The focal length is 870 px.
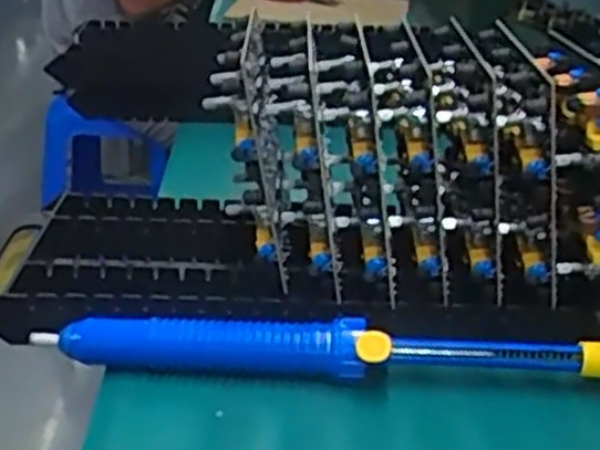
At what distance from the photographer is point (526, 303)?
0.491m

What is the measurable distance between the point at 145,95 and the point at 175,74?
33 millimetres

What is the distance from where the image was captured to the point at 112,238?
557 millimetres

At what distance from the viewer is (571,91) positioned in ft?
1.566

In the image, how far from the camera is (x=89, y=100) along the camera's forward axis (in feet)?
2.690

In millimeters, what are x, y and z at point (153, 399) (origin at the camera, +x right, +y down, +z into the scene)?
(-76, 91, 459)

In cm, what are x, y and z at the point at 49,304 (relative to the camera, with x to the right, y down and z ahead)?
(-13.6, 4.3, 48.0)

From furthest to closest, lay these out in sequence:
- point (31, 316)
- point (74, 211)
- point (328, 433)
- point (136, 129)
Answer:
1. point (136, 129)
2. point (74, 211)
3. point (31, 316)
4. point (328, 433)

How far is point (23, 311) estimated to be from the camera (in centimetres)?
48.0

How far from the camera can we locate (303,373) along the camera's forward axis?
0.468m

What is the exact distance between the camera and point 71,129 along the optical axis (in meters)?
1.751

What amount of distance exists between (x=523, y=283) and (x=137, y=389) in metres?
0.222

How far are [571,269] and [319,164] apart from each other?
15.3 cm

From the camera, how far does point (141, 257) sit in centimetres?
54.4

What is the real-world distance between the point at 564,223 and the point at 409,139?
0.383ft

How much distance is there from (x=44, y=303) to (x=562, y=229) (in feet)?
0.985

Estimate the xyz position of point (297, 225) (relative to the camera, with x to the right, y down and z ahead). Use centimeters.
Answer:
(-0.2, 0.0, 50.6)

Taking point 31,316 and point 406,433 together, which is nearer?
point 406,433

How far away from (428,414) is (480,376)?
0.042 metres

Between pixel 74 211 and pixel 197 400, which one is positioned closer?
pixel 197 400

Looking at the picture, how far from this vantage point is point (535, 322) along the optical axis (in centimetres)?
47.9

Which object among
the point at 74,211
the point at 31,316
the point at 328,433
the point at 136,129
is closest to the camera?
the point at 328,433

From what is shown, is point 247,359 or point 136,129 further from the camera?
point 136,129
